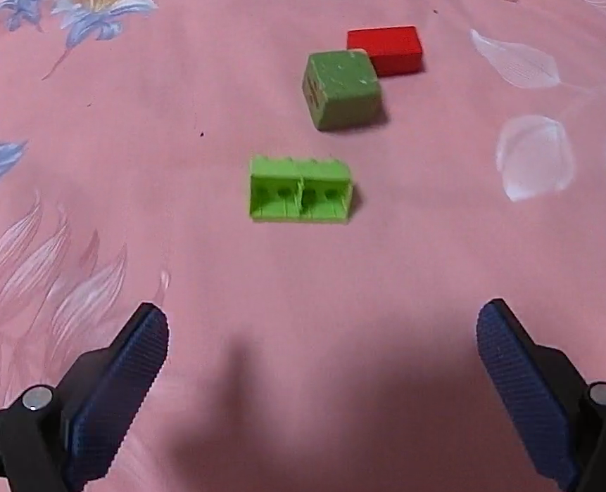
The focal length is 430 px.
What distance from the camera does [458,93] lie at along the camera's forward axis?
0.217 metres

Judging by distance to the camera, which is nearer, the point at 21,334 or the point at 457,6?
the point at 21,334

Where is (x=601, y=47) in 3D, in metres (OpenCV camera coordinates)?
(0.212, -0.135, 0.227)

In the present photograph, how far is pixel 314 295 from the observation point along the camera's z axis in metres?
0.179

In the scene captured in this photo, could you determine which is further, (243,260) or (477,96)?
(477,96)

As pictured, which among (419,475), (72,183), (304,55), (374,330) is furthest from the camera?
(304,55)

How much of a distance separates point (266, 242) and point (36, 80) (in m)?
0.179

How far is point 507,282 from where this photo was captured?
0.178 m

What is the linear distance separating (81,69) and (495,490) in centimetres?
30.0

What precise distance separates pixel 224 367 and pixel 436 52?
206mm

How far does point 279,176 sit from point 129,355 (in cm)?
10.6

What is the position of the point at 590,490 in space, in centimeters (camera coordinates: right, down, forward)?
(4.4, 4.1, 4.9)

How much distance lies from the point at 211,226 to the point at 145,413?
0.284 ft

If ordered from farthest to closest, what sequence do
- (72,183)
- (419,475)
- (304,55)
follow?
(304,55) > (72,183) > (419,475)

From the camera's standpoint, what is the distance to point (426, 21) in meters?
0.236

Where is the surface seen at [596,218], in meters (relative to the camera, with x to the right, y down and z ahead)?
(0.151, -0.010, 0.185)

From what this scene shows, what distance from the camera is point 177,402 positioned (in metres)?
0.158

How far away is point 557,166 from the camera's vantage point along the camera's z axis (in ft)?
0.646

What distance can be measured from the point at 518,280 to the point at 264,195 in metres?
0.120

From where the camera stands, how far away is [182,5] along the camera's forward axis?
23.5cm

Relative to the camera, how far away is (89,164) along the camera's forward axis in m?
0.198

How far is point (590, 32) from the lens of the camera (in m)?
0.232

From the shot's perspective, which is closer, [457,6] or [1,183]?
[1,183]
